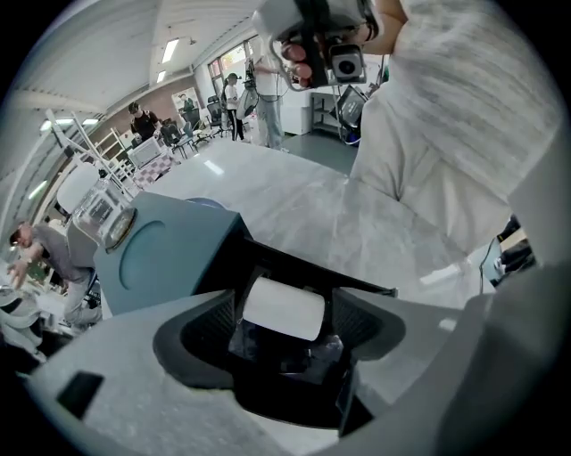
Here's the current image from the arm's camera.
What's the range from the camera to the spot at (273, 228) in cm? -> 23.9
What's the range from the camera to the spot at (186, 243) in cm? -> 10.2
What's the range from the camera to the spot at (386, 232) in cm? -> 22.0
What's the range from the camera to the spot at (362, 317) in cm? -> 5.6
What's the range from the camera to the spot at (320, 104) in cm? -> 210.6
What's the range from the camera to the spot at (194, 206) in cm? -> 12.7
